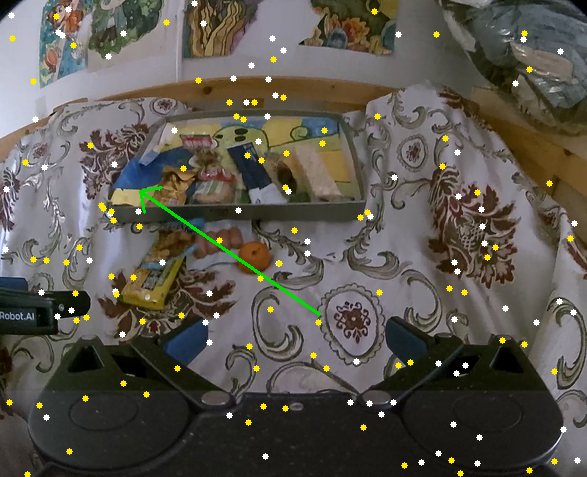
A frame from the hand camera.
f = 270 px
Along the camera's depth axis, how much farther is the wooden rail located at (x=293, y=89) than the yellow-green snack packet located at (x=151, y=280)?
About 26.1 cm.
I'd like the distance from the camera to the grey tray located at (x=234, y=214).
About 33.9 cm.
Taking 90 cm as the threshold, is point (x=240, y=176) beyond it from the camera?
No.
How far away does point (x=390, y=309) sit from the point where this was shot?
About 24.5 cm.
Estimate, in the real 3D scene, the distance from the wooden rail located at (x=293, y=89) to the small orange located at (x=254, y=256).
About 43.3 cm.
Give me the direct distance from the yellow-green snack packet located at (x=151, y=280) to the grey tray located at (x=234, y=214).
About 13.2 cm.
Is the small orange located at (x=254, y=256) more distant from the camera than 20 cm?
Yes.
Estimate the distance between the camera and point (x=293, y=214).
About 34.0 cm.
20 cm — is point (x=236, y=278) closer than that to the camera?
No.
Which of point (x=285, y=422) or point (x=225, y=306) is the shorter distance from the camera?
Point (x=285, y=422).
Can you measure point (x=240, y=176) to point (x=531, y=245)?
About 38.1 cm.
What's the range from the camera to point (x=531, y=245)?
About 19.5 cm.
